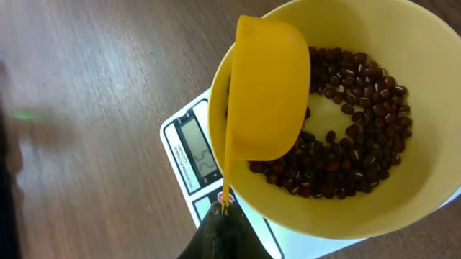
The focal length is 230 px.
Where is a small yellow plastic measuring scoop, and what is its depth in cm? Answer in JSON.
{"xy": [270, 85], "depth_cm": 9.4}
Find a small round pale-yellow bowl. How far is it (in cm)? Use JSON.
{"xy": [432, 108], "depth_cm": 11.9}
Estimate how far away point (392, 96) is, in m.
0.14
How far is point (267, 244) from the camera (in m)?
0.17
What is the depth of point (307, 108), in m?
0.15
